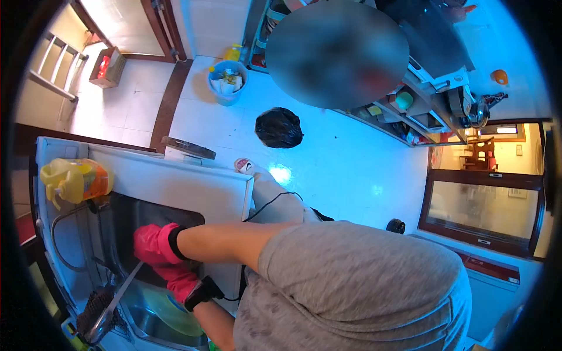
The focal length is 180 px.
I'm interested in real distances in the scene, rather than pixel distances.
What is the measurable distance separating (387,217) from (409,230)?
0.636 metres

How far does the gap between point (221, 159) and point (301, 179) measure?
606 mm

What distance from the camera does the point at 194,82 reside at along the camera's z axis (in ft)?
3.437

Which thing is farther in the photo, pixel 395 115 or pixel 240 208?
pixel 395 115

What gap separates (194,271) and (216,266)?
0.066 meters

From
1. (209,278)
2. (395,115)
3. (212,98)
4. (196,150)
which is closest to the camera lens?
(209,278)

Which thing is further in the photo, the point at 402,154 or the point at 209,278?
the point at 402,154

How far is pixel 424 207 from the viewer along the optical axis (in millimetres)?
1918

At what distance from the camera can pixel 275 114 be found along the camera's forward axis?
3.775 feet

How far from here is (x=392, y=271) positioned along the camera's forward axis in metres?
0.093

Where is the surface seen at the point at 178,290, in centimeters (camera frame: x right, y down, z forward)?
(-24.4, 27.2, 28.4)

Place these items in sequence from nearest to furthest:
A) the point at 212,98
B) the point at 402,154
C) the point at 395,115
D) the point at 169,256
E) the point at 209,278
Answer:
the point at 169,256, the point at 209,278, the point at 212,98, the point at 395,115, the point at 402,154

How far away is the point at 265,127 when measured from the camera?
116.9cm

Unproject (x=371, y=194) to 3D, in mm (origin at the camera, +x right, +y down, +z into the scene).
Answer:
(870, 237, 1650)

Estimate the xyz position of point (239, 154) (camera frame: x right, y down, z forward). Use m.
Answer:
(-0.318, -0.113, 1.207)

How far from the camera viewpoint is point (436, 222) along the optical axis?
5.841 feet

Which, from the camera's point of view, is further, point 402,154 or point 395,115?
point 402,154

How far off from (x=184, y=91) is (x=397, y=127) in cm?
189.3

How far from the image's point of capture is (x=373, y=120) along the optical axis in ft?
4.912

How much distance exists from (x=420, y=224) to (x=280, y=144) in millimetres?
2306

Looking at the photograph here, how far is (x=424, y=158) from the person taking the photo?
1.845 m

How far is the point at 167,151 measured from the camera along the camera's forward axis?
1058 millimetres

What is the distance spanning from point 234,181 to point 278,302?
31.4 cm
